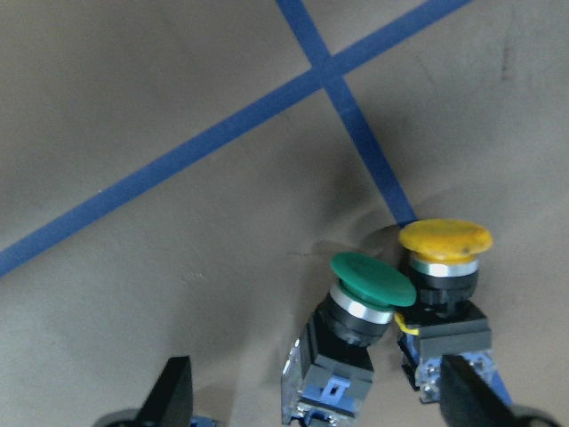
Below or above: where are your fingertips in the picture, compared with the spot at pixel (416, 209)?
below
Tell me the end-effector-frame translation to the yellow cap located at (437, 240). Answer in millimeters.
right 50, up 46 and forward 15
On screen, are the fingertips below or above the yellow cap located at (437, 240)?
below
